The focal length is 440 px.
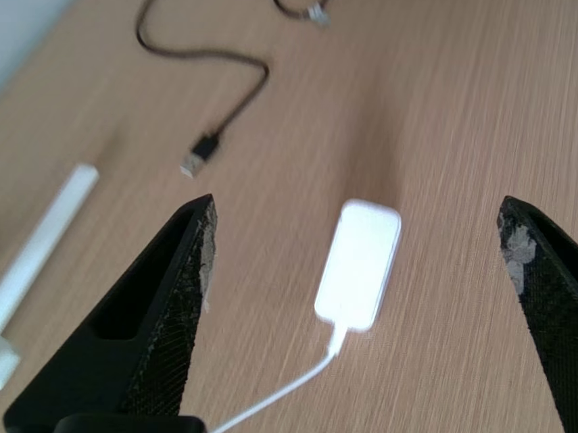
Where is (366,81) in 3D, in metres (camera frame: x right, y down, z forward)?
(0.060, -0.104, 0.337)

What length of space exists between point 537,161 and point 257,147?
7.52 inches

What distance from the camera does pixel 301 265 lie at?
0.267 m

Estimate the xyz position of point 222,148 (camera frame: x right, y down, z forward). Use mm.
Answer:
(-48, -50, 326)

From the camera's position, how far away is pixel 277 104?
34.0cm

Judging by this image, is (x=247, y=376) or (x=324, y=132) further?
(x=324, y=132)

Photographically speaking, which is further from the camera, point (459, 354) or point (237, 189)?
point (237, 189)

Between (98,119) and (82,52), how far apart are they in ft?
0.304

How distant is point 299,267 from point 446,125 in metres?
0.145

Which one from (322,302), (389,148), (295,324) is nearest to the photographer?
(322,302)

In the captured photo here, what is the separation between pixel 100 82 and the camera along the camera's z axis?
0.387 m

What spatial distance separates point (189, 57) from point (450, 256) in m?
0.275

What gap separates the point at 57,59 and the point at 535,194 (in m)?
0.411

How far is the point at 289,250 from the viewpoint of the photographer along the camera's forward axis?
27.3cm

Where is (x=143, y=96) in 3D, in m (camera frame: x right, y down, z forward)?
(-0.118, -0.098, 0.369)

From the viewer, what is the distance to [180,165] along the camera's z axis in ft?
1.066

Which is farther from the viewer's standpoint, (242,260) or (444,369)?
(242,260)

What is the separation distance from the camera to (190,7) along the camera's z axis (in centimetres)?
42.0

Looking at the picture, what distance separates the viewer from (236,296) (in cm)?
26.4

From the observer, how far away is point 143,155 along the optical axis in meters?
0.335

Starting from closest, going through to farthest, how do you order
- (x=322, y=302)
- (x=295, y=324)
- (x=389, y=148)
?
(x=322, y=302) < (x=295, y=324) < (x=389, y=148)

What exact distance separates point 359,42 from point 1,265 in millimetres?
312

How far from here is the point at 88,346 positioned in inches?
2.77
